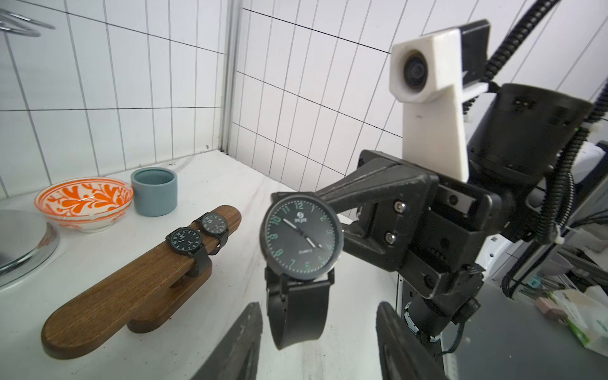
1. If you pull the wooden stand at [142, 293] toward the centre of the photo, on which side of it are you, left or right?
right
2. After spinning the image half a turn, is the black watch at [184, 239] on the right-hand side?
yes
